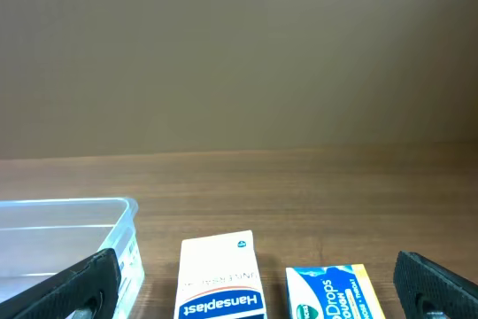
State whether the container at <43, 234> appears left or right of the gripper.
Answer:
Left, as far as I can tell.
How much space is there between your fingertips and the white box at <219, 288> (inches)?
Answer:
7.7 inches.
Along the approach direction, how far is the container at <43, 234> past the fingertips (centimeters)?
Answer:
About 17.8 centimeters along the axis.
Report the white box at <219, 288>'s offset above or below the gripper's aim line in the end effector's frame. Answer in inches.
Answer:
The up/down move of the end effector in its own frame that lines it up with the white box at <219, 288> is 5.8 inches down.
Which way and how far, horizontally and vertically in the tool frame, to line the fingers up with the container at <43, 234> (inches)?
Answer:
It's 9.7 inches to the left and 5.4 inches down.
